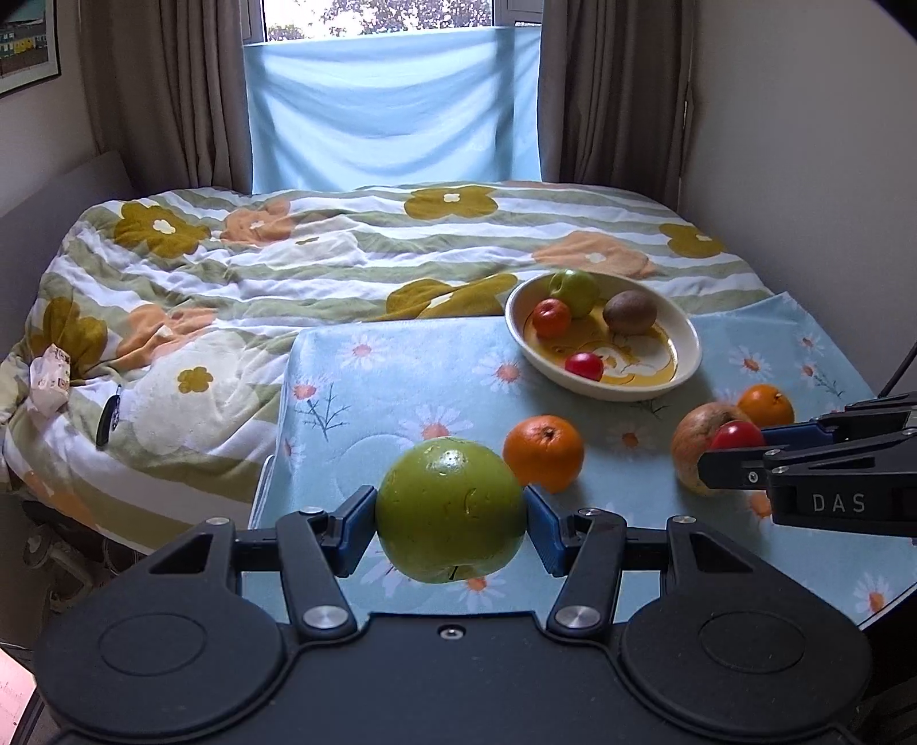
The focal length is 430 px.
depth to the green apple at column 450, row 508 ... 4.8 inches
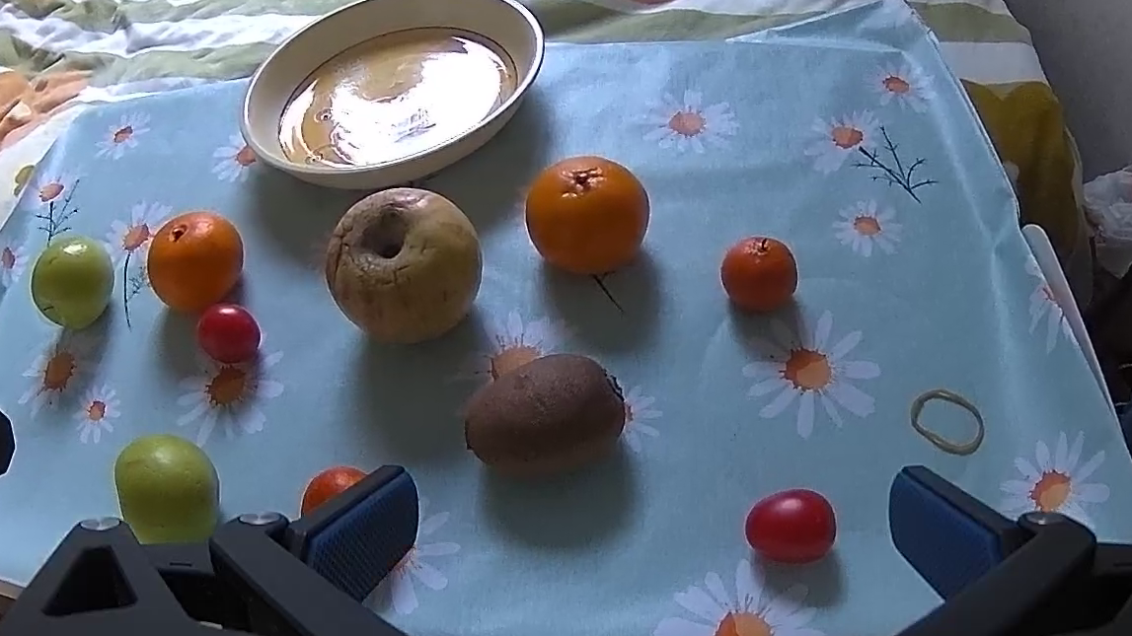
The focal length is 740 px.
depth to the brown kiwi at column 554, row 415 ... 11.3 inches
